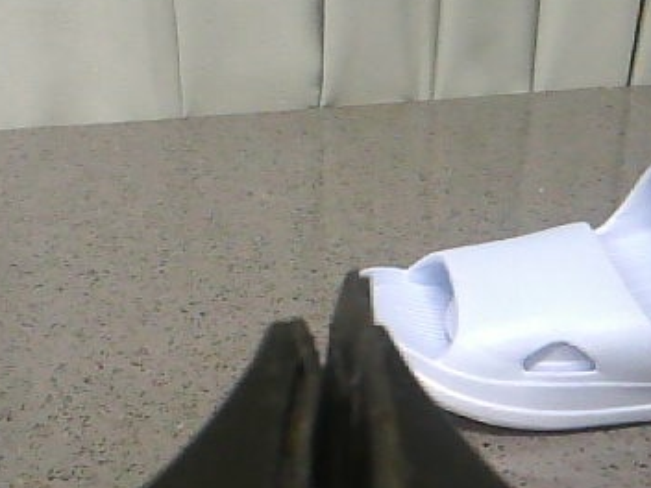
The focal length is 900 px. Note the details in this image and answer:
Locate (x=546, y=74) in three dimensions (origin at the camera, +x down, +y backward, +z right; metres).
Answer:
(-0.150, -0.795, 0.196)

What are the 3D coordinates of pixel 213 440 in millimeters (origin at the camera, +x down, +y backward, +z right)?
(19, -90, -11)

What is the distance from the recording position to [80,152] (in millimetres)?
678

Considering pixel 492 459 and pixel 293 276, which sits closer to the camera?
pixel 492 459

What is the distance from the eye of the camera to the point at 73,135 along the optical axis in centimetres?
70.9

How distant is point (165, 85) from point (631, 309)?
449 millimetres

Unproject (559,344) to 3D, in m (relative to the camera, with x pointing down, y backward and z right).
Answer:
(0.042, -0.385, 0.099)

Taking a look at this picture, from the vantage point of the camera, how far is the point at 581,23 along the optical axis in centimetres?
77.5

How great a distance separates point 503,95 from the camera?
2.607 feet

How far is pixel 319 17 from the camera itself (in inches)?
28.28

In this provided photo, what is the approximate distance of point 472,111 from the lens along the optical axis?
0.755 meters

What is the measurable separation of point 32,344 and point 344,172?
26.4 centimetres

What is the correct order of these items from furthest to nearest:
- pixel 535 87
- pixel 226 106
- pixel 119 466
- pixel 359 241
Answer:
pixel 535 87, pixel 226 106, pixel 359 241, pixel 119 466

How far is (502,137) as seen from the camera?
0.704m

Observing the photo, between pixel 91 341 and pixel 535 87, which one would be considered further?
pixel 535 87

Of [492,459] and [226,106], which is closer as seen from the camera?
[492,459]

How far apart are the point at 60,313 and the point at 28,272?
5.3 centimetres

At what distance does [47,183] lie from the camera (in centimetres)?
62.8

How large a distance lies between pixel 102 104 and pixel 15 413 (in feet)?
1.188

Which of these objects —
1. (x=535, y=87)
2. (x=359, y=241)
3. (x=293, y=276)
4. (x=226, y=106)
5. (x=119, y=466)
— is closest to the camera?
(x=119, y=466)

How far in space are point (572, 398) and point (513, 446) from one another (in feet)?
0.105

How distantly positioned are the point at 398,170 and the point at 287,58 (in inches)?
6.02

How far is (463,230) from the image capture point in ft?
1.851
